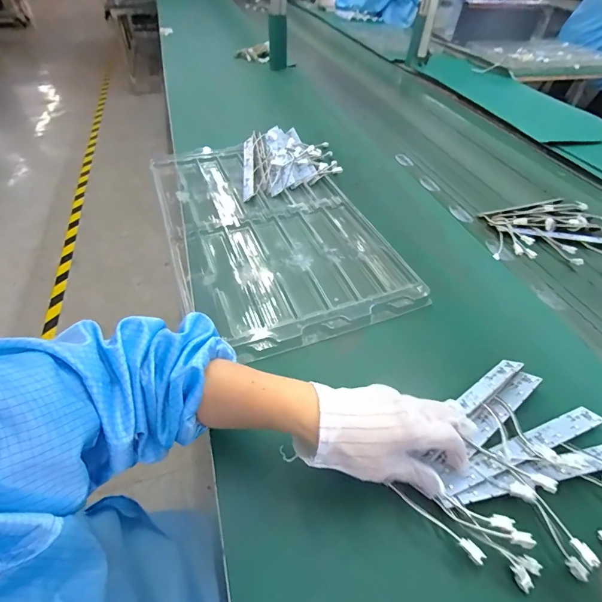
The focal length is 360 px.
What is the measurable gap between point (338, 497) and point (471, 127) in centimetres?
96.1

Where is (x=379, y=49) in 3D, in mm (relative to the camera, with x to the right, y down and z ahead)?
(301, -969, 1388)

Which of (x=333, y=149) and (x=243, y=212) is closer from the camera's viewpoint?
(x=243, y=212)

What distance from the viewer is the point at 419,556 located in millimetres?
293

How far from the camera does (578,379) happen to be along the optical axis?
431 mm

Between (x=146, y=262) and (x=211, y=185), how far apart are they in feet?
3.24

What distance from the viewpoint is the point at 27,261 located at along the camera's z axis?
5.248 ft

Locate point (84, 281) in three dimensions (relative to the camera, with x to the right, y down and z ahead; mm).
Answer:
(-881, -79, 1462)

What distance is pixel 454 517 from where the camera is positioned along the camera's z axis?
1.000 feet

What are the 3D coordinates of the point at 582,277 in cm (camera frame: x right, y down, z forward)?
(42.6, -3.6, 54.4)

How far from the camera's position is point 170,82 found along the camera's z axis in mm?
1758

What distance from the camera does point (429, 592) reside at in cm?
27.7

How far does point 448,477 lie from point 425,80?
1.22m

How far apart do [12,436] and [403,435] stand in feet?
0.86

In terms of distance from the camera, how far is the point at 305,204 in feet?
2.08

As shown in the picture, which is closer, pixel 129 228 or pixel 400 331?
pixel 400 331

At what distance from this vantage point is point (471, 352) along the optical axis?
0.48 m

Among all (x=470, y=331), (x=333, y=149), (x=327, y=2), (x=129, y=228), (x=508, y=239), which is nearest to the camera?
(x=470, y=331)

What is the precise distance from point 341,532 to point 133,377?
0.22 metres

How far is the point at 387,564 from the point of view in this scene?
0.951 feet

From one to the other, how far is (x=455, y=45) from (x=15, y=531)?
1.88m

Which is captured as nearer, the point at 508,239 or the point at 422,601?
the point at 422,601

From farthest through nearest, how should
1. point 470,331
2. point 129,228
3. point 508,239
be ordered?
1. point 129,228
2. point 508,239
3. point 470,331
